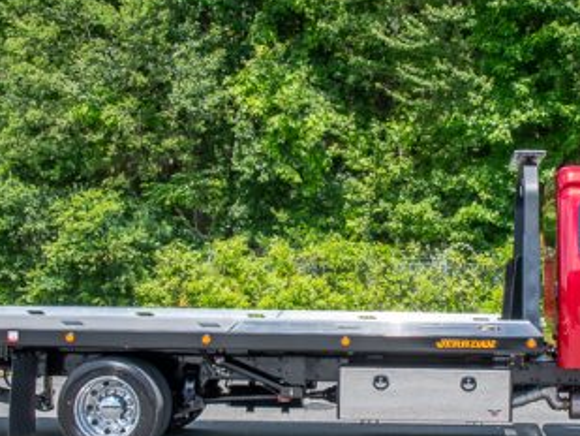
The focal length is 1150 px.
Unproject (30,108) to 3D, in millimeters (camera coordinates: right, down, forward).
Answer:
(-5357, -2272, 24405)

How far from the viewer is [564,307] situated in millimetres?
10219

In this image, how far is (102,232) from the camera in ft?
77.6

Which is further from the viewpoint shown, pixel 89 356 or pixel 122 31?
pixel 122 31

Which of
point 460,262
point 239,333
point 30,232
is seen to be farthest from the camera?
point 30,232

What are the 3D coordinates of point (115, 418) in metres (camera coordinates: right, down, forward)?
(-1.59, 1.83, 10.58)

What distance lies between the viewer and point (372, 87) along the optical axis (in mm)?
26240

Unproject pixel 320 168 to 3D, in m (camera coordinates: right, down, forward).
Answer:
(0.65, -1.07, 24.71)

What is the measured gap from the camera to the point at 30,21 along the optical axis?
24.9 m

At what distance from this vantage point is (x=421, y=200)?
25049mm

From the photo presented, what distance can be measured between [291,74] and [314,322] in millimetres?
14741

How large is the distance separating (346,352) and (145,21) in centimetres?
1576

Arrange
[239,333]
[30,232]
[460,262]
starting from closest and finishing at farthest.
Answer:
[239,333] < [460,262] < [30,232]

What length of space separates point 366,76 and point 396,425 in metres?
14.1

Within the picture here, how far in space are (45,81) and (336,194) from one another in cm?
652

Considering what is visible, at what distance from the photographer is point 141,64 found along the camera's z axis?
2466 cm

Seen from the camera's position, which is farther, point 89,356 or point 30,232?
point 30,232

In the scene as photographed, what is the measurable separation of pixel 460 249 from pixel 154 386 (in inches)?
489

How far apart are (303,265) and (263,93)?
5012mm

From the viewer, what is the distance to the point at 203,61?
81.7 feet

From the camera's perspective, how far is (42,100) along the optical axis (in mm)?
24568

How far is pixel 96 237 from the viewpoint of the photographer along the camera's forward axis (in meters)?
23.6

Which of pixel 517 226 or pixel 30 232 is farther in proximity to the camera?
pixel 30 232
